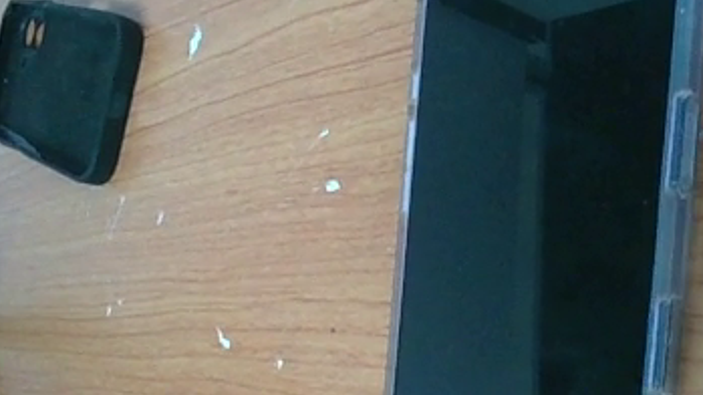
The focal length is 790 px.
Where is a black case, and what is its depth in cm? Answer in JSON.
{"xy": [65, 69], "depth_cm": 38.6}
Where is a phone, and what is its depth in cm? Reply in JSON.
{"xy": [563, 21], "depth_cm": 17.6}
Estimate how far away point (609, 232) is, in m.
0.17
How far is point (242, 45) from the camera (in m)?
0.29
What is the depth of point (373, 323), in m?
0.23
